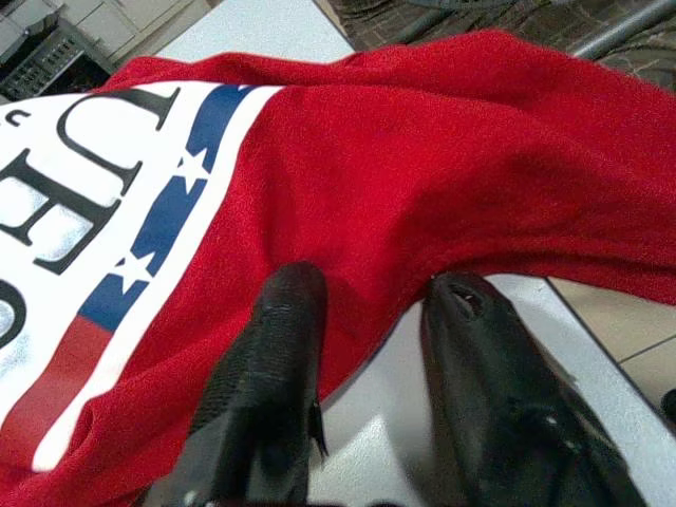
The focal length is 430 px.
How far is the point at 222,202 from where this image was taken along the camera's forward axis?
0.115 m

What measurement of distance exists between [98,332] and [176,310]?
0.95 inches

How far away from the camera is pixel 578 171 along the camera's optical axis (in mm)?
89

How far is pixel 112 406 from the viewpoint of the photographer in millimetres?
97

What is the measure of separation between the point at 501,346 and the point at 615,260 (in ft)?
0.153

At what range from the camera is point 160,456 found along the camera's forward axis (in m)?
0.102

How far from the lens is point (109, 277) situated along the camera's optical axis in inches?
4.64

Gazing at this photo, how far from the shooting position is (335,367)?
0.339 feet

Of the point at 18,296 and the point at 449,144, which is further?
the point at 18,296

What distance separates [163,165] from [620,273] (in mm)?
123

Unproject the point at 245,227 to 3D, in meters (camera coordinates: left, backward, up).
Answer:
(0.025, -0.110, 0.007)

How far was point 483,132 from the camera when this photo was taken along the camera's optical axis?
92mm

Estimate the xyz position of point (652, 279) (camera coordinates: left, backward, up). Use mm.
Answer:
(-68, -92, -6)

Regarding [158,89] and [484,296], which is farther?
[158,89]

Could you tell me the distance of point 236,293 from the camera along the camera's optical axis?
0.108 m

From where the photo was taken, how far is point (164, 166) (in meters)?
0.125

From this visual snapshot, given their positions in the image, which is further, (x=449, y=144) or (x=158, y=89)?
(x=158, y=89)

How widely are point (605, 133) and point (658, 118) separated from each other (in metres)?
0.011

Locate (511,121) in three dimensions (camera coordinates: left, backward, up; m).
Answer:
(-0.037, -0.092, 0.028)

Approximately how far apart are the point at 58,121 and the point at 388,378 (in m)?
0.125

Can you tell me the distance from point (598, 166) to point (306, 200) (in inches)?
2.65
